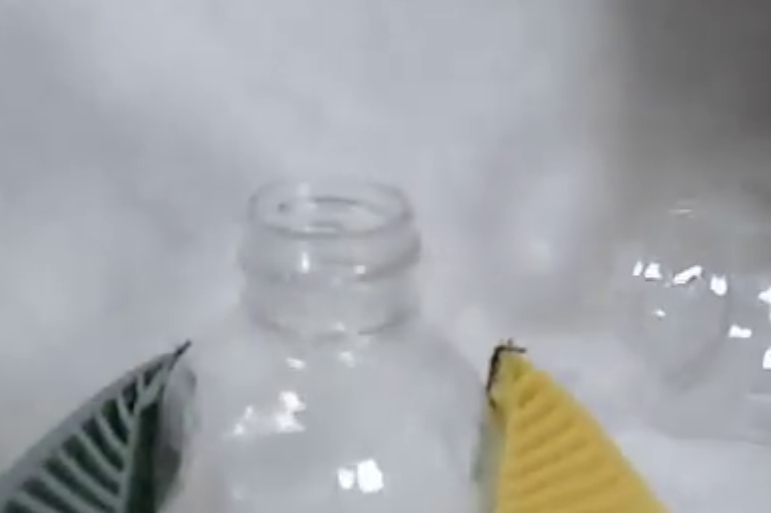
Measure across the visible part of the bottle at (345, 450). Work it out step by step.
Physical size ≈ 3.6 cm
Edge pixels: (178, 450), (476, 450)
Apparent size = 476 - 178 = 298 px
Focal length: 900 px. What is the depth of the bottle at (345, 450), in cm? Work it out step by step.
Distance = focal length * physical size / apparent size = 900 * 3.6 / 298 = 10.9 cm
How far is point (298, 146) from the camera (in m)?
0.159
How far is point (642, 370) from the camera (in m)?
0.179
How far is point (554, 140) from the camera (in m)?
0.159
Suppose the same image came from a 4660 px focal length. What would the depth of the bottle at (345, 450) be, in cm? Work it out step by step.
Distance = focal length * physical size / apparent size = 4660 * 3.6 / 298 = 56.3 cm
